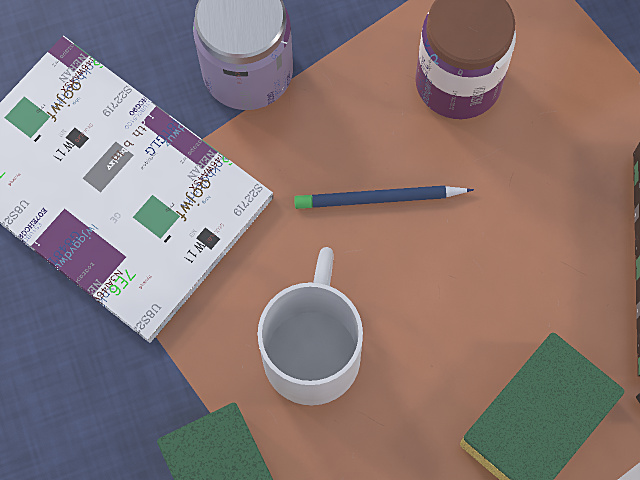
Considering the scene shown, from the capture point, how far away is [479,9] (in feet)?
3.19

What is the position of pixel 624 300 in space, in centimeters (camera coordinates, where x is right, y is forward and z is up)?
(23.3, 101.5, -4.6)

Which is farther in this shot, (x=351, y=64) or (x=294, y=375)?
(x=351, y=64)

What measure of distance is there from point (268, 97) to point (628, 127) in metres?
0.29

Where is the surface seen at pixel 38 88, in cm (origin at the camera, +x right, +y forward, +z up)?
(-22.5, 105.7, 12.1)

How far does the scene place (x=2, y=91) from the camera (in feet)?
3.52

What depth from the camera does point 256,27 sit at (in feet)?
3.21

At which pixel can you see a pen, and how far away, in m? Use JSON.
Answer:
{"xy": [377, 196], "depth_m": 1.031}

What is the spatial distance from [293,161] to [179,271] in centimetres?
12.9

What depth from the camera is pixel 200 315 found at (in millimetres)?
1014

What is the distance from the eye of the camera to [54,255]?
1015 mm

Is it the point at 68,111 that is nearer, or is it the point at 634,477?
the point at 68,111

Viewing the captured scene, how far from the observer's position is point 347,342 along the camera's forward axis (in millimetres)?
1002

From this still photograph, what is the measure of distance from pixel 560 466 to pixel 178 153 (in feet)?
1.24

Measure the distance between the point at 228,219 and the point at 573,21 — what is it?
1.080 ft

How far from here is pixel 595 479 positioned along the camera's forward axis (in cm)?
97.4

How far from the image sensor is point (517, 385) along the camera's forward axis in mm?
960

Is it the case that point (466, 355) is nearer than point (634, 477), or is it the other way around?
point (466, 355)
